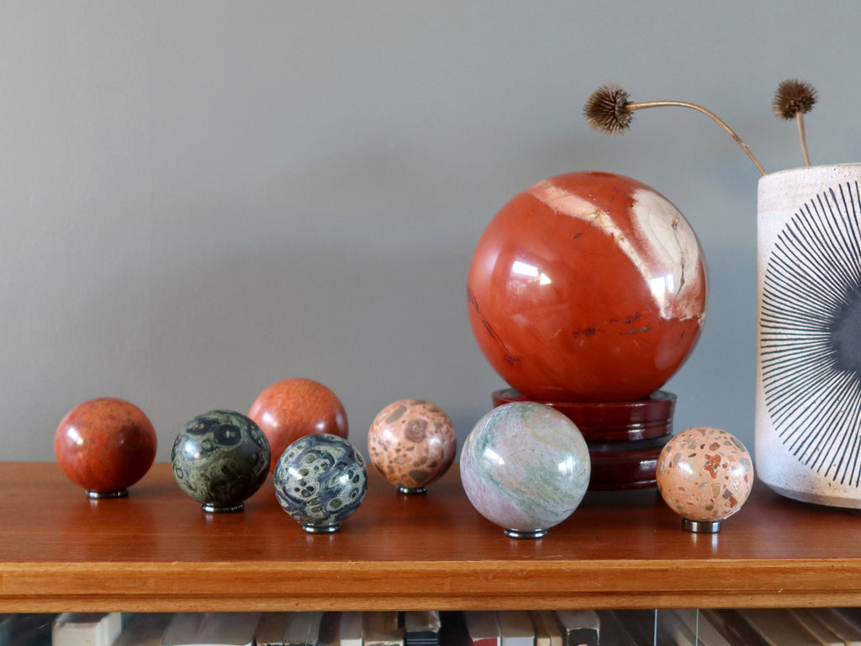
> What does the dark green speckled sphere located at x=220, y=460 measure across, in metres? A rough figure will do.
0.06 metres
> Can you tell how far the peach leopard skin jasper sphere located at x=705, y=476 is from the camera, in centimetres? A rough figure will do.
69 centimetres
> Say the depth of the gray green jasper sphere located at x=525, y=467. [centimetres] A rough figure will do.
68 centimetres
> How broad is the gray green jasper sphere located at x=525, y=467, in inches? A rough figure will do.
3 inches
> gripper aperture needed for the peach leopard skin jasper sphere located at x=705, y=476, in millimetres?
59 millimetres
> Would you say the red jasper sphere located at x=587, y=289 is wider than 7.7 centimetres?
yes
